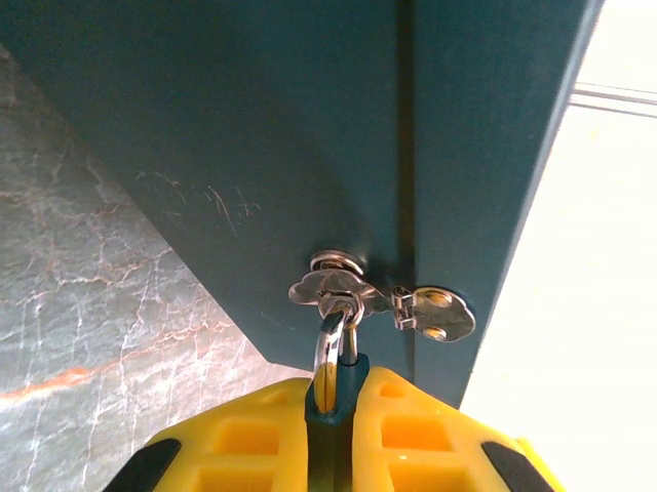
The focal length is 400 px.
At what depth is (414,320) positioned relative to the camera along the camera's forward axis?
0.277ft

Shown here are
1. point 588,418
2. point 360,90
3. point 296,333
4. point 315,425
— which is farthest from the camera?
point 588,418

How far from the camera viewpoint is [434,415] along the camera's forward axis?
0.071 m

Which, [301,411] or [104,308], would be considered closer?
[301,411]

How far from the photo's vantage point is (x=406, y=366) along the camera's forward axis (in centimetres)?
11.9

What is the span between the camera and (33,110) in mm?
90

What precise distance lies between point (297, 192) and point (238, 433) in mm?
44

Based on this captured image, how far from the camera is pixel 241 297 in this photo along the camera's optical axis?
11.4 centimetres

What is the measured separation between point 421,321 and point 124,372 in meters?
0.109

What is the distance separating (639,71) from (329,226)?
2.478ft

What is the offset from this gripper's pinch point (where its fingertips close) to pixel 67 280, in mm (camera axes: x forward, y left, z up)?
(16, 72, 26)

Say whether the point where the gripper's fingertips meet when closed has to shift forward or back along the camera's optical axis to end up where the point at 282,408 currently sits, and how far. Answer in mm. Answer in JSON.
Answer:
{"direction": "back", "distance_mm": 19}

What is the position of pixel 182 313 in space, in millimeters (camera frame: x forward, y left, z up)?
(155, 54, -25)

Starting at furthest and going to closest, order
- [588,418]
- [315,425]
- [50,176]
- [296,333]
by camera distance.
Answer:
[588,418], [296,333], [50,176], [315,425]

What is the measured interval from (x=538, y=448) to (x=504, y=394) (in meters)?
0.084

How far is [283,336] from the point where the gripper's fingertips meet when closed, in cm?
3.8

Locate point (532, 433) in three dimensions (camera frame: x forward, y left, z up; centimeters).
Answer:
(59.2, -30.9, -27.6)

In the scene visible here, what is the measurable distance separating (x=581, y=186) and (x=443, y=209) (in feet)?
2.381

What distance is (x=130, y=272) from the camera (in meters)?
0.128

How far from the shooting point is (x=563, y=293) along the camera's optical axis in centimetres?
62.3

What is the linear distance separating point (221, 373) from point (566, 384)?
59.0cm

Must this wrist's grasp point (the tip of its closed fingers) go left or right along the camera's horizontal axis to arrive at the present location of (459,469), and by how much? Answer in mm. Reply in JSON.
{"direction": "right", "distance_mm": 18}

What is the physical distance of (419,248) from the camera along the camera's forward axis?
0.068m

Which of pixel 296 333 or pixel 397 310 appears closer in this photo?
pixel 397 310

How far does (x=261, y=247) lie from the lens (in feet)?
0.282

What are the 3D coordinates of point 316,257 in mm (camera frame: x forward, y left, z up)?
(79, 1, -2)

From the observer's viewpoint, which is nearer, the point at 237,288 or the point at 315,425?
the point at 315,425
